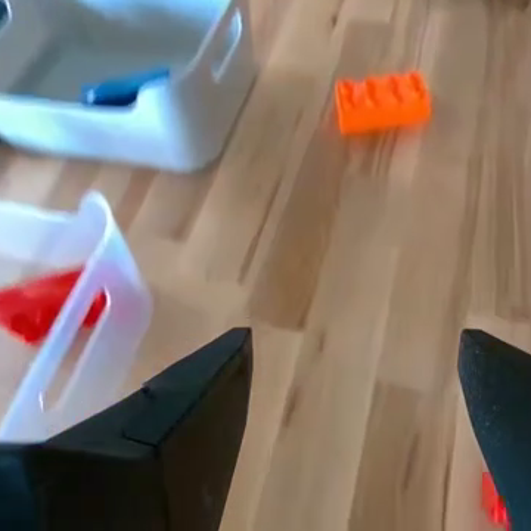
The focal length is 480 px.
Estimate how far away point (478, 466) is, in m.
0.227
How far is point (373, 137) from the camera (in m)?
0.334
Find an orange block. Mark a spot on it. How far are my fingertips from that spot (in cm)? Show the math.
Where the fingertips would meet: at (364, 353), depth ≈ 11.0 cm
Orange block: at (384, 102), depth ≈ 32.5 cm
Forward = object depth − fingertip depth = 32.5 − 11.0 = 21.5 cm
Right of the fingertips ≈ 3.3 cm
Down from the fingertips ≈ -13.3 cm
Total distance = √(forward² + right² + down²) = √(21.5² + 3.3² + (-13.3)²) = 25.5 cm
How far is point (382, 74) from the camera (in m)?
0.366
